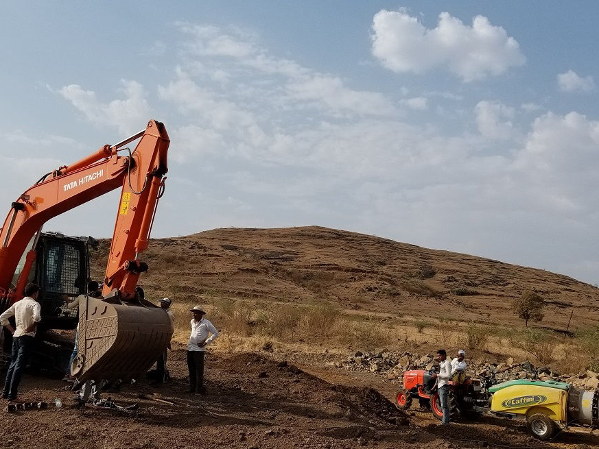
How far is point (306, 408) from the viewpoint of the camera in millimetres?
9971

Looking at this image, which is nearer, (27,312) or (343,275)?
(27,312)

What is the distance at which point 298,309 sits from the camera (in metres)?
25.2

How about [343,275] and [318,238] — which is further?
[318,238]

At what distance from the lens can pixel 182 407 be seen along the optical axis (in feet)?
30.2

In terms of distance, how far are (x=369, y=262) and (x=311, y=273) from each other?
1267 centimetres

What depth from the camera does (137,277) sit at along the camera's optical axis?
28.3ft

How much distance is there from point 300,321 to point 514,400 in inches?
548

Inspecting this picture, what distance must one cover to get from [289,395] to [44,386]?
166 inches

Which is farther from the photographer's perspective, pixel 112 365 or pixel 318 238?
pixel 318 238

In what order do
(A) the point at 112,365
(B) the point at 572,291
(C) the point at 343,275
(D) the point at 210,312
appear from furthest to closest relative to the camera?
(B) the point at 572,291 → (C) the point at 343,275 → (D) the point at 210,312 → (A) the point at 112,365

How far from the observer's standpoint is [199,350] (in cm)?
1087

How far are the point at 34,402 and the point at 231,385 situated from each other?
14.2ft

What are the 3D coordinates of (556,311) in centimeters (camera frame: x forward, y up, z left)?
(5170, -726, -2134)

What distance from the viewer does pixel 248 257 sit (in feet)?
173

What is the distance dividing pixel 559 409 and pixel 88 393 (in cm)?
793

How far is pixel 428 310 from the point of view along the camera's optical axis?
44.3 m

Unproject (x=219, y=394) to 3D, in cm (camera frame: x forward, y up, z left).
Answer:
(1094, -302, 143)

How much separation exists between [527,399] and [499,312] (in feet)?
125

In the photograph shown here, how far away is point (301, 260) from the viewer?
5692 centimetres

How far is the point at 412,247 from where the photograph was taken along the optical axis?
7711 centimetres

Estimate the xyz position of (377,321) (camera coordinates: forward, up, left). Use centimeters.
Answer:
(3108, -487, -393)

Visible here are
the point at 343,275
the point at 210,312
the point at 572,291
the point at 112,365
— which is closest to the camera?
the point at 112,365
